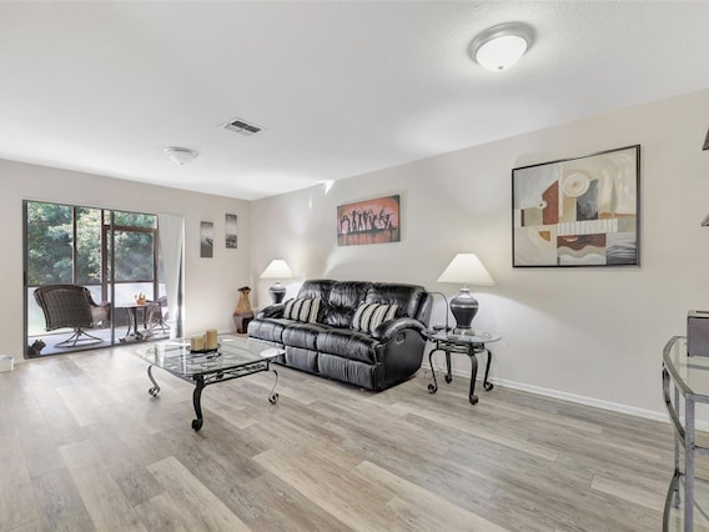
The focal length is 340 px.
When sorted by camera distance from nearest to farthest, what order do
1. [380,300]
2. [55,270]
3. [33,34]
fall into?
[33,34] → [380,300] → [55,270]

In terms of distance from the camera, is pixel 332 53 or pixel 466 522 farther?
pixel 332 53

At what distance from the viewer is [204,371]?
2533 mm

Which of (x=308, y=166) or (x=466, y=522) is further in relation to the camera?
(x=308, y=166)

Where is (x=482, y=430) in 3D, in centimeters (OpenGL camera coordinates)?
(92, -118, -241)

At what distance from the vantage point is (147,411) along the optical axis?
9.00ft

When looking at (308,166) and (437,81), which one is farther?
(308,166)

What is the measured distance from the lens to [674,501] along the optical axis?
5.20 feet

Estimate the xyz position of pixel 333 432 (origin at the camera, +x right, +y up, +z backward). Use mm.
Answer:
(-145, -1184, -2389)

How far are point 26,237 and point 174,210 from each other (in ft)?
5.90

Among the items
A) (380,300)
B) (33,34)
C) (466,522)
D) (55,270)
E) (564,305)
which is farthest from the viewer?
(55,270)

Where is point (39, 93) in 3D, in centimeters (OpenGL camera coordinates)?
(-231, 127, -249)

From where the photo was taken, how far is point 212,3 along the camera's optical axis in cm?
164

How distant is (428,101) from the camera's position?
8.57ft

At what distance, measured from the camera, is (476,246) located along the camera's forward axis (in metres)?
3.54

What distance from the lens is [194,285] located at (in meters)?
5.71

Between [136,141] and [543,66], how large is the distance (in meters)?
3.66

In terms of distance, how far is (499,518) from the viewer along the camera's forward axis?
158 centimetres

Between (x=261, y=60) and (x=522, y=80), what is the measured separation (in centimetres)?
174

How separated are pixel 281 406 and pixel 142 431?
0.99m

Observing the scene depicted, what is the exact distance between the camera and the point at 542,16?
1.71 meters

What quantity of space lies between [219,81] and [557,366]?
3575 mm

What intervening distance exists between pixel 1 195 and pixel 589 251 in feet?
20.7
